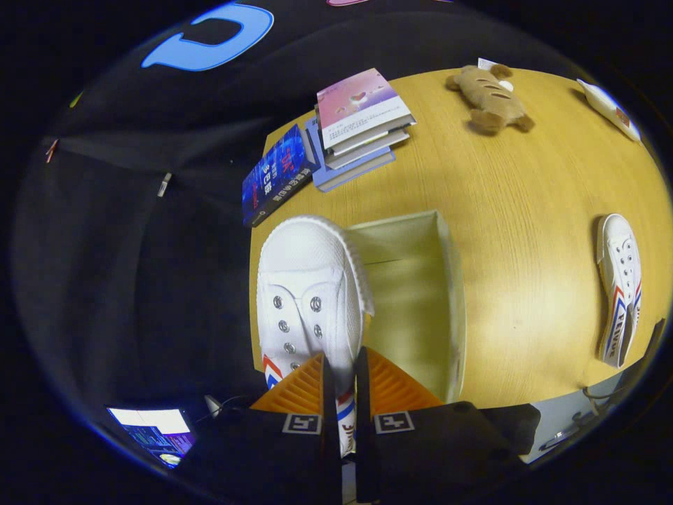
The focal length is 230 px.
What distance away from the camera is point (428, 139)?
355mm

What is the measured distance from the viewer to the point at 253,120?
0.68m

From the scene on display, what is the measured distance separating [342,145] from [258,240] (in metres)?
0.36

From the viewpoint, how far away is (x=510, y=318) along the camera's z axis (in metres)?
0.24

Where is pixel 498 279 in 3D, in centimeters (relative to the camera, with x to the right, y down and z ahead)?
(22.4, 4.1, 26.2)

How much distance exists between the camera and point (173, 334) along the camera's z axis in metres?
0.67

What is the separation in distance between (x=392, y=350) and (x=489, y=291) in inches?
7.14

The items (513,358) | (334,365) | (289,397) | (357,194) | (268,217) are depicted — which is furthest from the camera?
(268,217)

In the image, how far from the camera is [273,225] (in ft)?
1.80

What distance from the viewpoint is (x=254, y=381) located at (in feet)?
2.79

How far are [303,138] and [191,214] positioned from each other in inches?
25.80

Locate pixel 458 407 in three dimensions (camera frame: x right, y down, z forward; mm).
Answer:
(46, 67, 58)

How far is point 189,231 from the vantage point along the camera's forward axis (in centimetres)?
80.5

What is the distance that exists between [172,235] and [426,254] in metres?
0.90

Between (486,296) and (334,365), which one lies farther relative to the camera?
(486,296)

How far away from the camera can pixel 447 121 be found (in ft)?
1.10

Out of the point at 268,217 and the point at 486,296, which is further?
the point at 268,217

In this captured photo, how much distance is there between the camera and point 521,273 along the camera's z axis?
0.24m

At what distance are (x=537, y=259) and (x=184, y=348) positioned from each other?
107.4 centimetres

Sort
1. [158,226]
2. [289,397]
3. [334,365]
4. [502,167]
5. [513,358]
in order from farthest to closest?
[158,226]
[502,167]
[513,358]
[334,365]
[289,397]

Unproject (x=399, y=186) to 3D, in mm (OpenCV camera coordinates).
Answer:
(109, -132, 375)

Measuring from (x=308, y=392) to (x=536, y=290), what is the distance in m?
0.32

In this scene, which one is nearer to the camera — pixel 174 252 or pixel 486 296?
pixel 486 296
